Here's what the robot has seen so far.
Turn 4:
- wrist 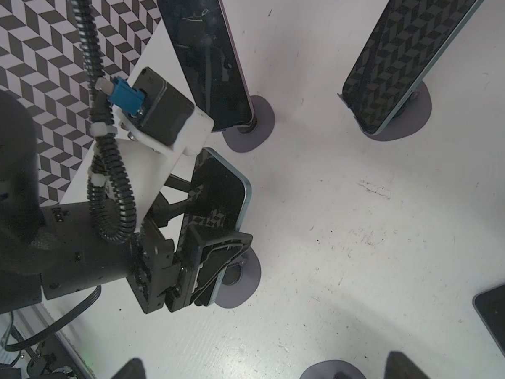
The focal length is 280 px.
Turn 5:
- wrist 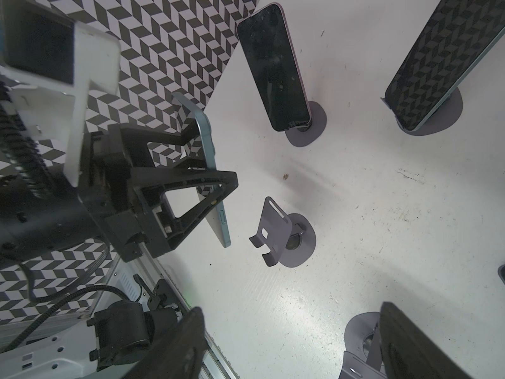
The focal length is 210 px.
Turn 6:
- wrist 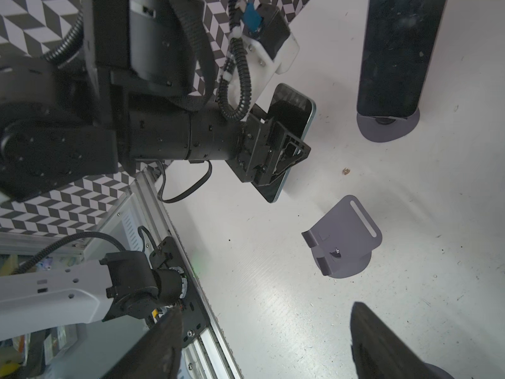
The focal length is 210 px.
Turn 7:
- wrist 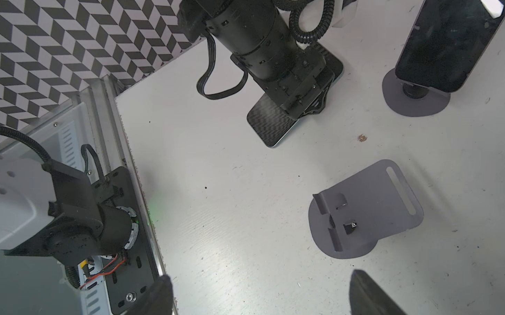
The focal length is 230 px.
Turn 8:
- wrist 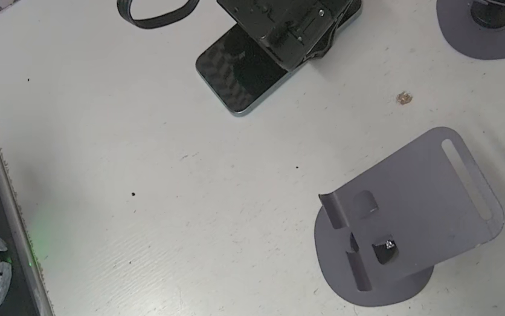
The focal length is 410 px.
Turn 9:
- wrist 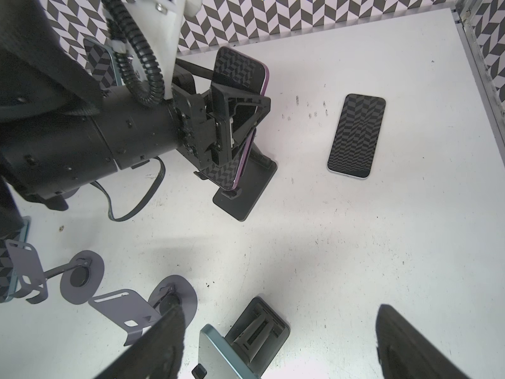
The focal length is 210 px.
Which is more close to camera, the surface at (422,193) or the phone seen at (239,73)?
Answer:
The phone seen at (239,73)
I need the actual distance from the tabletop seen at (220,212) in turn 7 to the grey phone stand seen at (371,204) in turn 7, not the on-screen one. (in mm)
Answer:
About 197mm
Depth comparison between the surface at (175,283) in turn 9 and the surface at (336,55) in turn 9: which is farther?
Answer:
The surface at (336,55) in turn 9
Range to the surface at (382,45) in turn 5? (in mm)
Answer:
About 351mm
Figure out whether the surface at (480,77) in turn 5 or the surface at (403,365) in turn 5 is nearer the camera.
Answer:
The surface at (403,365) in turn 5
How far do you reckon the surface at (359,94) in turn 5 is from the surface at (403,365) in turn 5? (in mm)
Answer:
About 378mm
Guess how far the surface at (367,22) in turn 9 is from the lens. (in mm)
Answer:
About 454mm
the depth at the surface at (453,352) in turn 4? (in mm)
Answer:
About 267mm
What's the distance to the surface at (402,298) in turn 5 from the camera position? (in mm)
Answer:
About 254mm
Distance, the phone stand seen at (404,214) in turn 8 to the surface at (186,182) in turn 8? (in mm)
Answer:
About 179mm
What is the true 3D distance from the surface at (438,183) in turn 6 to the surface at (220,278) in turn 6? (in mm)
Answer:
About 362mm
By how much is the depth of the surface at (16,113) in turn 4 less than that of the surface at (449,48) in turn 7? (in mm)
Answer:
130mm
